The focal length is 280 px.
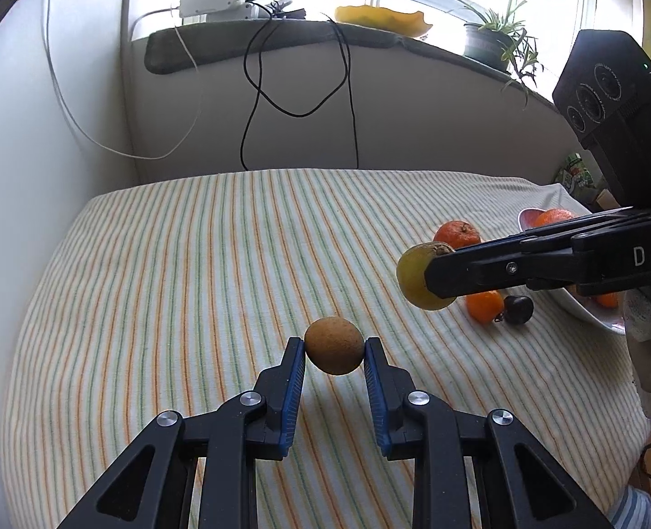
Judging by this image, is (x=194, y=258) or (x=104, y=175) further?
(x=104, y=175)

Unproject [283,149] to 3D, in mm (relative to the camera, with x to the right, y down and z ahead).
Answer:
(-76, -208, 473)

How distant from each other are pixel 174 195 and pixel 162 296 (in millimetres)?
131

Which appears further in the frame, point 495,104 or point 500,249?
point 495,104

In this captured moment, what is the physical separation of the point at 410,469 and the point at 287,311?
112 millimetres

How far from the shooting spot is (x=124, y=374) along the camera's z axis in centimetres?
11.8

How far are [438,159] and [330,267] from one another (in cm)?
51.0

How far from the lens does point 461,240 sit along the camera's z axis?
18.9 centimetres

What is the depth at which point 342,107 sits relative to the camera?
445 millimetres

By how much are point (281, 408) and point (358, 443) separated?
2.39 inches

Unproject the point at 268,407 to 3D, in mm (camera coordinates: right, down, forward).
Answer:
(-18, 43, 76)

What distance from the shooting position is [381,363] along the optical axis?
0.10 metres

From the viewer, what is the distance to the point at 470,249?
0.11 meters

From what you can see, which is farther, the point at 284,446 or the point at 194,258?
the point at 194,258

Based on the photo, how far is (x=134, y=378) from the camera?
0.12 metres

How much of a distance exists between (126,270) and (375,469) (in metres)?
0.21

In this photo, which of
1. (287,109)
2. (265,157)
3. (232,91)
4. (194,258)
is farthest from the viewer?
(265,157)

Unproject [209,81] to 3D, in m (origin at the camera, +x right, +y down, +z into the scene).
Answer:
(-0.187, -0.293, 0.350)

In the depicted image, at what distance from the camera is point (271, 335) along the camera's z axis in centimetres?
15.2

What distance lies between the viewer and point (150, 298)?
0.518ft

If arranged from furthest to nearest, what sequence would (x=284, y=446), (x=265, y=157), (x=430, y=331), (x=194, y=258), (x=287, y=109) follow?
(x=265, y=157) → (x=287, y=109) → (x=194, y=258) → (x=430, y=331) → (x=284, y=446)

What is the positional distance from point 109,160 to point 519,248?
1.557ft

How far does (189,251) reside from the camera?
0.19 m
